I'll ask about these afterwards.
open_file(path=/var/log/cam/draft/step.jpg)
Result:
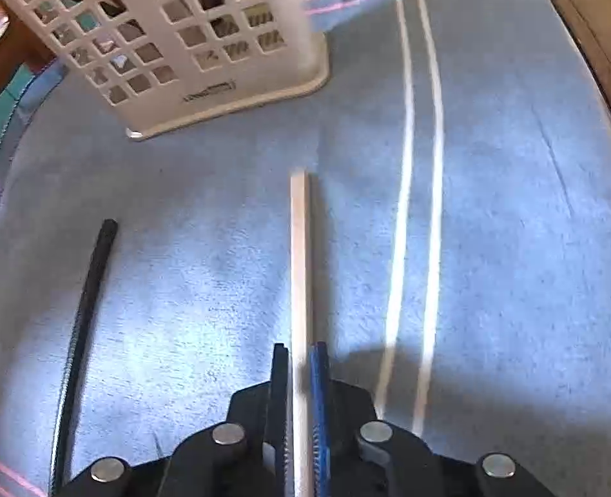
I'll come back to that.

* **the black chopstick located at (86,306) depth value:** 17.7 cm
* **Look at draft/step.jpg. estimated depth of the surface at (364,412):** 9.0 cm
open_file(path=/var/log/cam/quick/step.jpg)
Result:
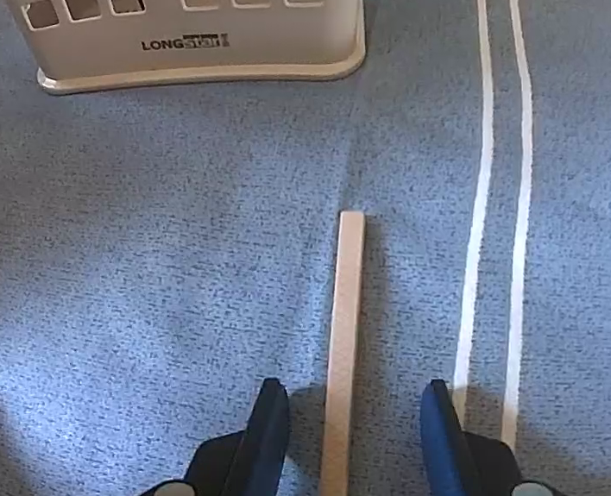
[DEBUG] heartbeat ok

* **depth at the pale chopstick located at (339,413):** 12.1 cm
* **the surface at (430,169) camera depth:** 15.8 cm
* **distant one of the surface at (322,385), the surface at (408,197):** The surface at (408,197)
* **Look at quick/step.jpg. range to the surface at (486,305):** 13.4 cm
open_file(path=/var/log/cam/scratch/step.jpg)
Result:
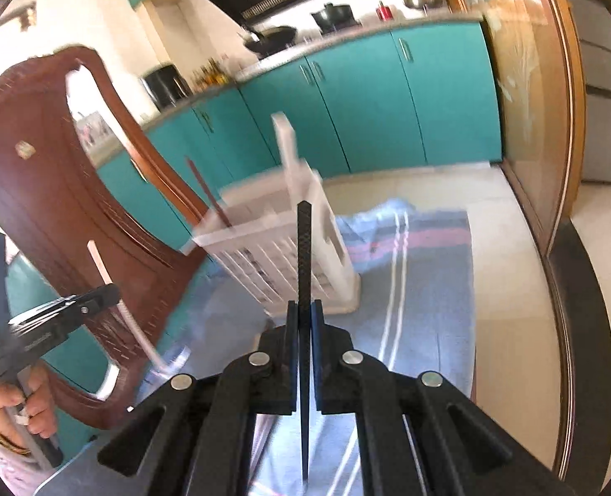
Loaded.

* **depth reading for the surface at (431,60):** 77.9 cm
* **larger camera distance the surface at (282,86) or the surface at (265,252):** The surface at (282,86)
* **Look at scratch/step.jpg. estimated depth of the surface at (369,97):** 101.6 cm
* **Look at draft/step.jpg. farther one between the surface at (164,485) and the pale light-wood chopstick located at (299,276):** The pale light-wood chopstick located at (299,276)
